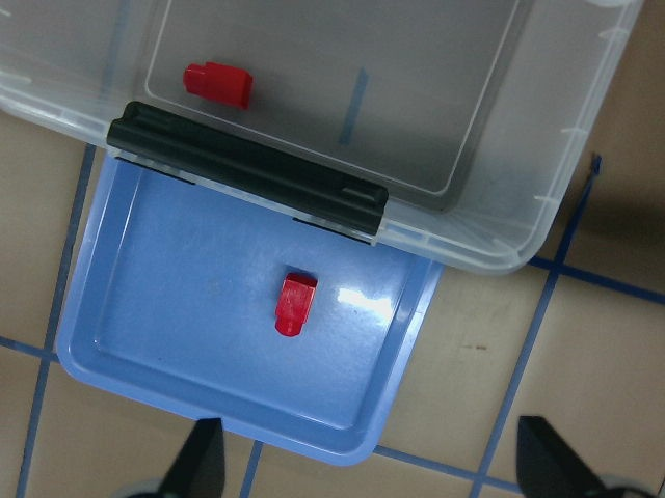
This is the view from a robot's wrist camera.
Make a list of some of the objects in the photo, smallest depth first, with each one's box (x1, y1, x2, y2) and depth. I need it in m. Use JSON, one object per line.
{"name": "small red object", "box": [183, 62, 252, 109], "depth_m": 0.426}
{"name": "clear plastic bin", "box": [0, 0, 641, 273], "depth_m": 0.456}
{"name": "small red object", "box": [275, 273, 317, 337], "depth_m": 0.458}
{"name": "blue plastic tray", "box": [57, 159, 442, 465], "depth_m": 0.488}

